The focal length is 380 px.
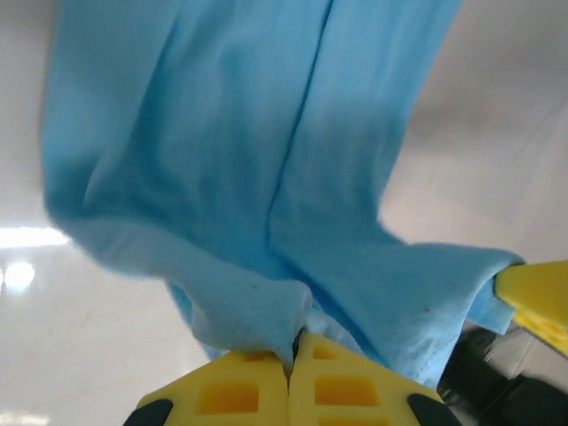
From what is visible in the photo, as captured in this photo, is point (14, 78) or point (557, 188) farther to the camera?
point (557, 188)

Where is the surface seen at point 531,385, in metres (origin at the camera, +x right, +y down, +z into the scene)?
(0.268, 0.187, 0.401)

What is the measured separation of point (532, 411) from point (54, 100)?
1.593ft

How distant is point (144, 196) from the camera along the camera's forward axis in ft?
0.603

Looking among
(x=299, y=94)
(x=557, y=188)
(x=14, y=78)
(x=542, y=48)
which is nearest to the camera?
(x=14, y=78)

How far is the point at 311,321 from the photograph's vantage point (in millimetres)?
93

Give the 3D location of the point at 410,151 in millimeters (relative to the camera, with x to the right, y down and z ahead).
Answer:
(94, -46, 280)

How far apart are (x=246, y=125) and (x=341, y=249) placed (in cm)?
8.8

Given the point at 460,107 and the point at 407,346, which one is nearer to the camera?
the point at 407,346

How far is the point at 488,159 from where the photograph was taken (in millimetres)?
342

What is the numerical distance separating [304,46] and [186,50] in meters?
0.064

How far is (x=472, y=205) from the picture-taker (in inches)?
14.19

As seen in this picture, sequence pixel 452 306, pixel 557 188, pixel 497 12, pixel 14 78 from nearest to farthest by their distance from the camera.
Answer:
pixel 14 78 < pixel 452 306 < pixel 497 12 < pixel 557 188

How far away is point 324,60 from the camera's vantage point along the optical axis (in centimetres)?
20.9

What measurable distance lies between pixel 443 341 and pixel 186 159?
0.485 feet

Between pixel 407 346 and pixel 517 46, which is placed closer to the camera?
pixel 407 346

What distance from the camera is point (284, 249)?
223mm

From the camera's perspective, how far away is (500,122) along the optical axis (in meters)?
0.328

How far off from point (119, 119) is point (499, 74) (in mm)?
288

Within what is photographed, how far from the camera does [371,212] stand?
270 millimetres

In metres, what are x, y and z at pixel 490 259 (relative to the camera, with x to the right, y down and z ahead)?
(0.104, 0.023, 0.189)

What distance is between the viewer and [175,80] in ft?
0.563

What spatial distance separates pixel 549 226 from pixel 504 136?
0.227 metres
